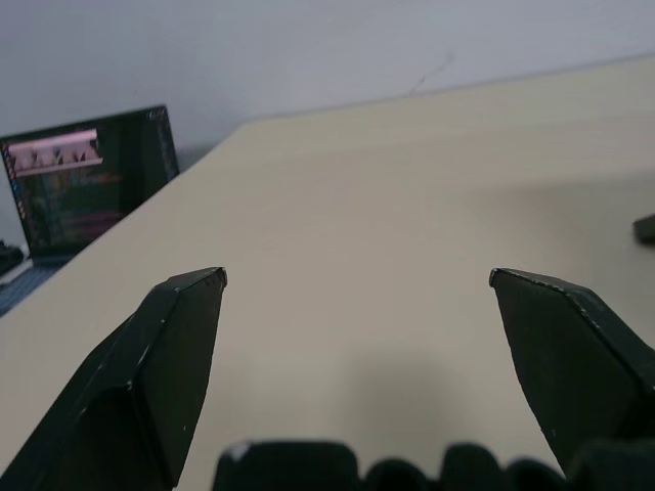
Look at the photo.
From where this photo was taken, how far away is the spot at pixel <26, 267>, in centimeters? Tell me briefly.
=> From the lens, the spot at pixel <26, 267> is about 70 centimeters away.
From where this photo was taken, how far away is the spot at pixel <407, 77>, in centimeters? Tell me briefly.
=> From the lens, the spot at pixel <407, 77> is about 66 centimeters away.
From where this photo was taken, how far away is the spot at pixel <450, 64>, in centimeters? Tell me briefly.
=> From the lens, the spot at pixel <450, 64> is about 64 centimeters away.
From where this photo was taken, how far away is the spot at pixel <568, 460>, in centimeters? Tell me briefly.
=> From the lens, the spot at pixel <568, 460> is about 7 centimeters away.
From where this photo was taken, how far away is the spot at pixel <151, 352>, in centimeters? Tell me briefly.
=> From the lens, the spot at pixel <151, 352> is about 6 centimeters away.
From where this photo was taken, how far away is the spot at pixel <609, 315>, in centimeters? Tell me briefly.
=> From the lens, the spot at pixel <609, 315> is about 7 centimeters away.
